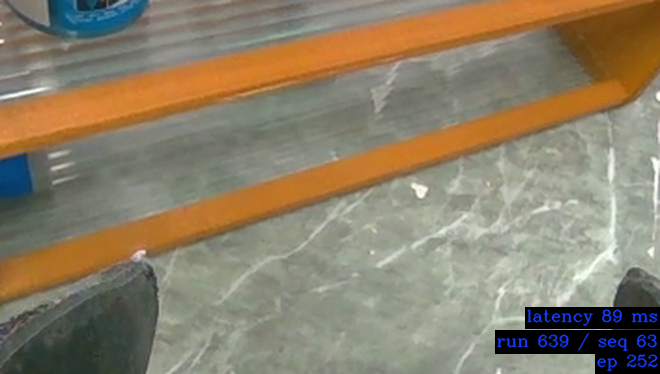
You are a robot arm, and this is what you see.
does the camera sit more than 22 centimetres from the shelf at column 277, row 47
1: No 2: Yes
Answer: 2
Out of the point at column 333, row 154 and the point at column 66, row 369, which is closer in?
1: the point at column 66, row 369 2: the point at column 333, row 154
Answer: 1
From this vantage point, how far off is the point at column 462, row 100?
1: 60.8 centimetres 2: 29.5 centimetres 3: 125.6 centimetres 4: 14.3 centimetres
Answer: 1
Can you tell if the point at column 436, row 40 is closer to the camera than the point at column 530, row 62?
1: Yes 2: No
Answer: 1
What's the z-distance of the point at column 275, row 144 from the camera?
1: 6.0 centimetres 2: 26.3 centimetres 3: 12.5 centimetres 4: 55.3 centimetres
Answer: 4
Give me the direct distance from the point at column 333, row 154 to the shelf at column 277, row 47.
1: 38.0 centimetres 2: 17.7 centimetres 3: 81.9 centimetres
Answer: 2
